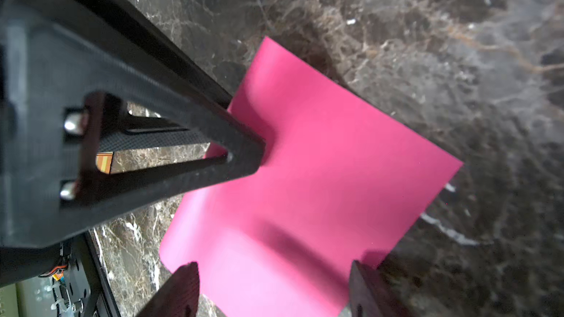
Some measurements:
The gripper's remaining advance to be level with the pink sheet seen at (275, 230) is 0.017 metres.
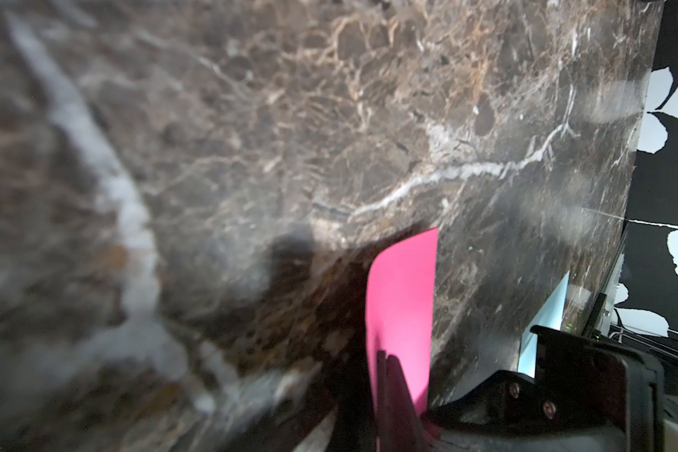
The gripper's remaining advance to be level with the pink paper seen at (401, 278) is 0.013 metres.
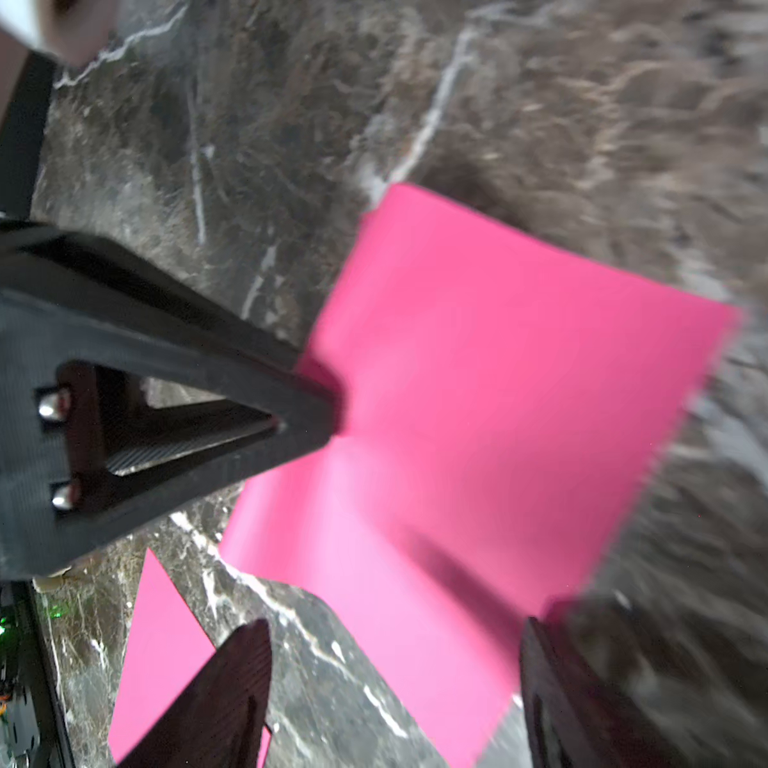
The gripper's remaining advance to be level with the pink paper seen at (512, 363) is 0.035 metres.
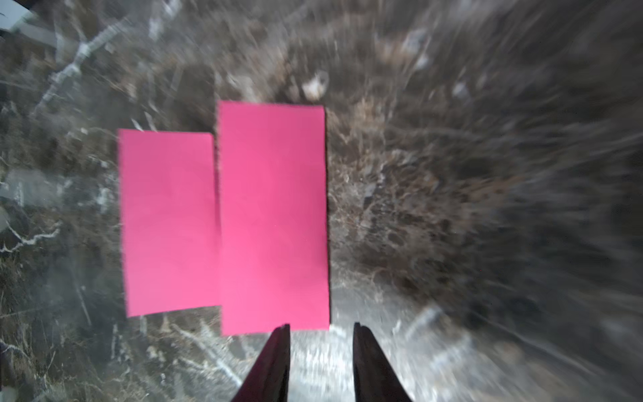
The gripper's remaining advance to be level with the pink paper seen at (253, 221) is 0.053 metres.
